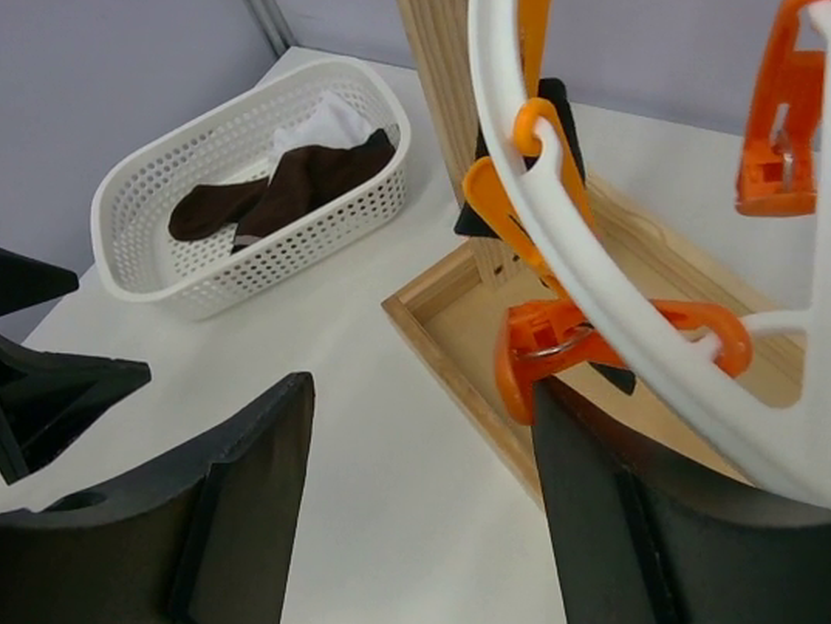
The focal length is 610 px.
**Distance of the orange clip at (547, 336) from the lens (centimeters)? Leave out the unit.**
15.3

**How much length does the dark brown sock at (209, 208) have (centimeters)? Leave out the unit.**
12.8

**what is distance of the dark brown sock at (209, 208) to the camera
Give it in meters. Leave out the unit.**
0.734

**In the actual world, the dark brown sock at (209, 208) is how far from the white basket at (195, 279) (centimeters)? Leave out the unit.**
18.6

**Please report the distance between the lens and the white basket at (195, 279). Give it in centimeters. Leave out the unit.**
57.8

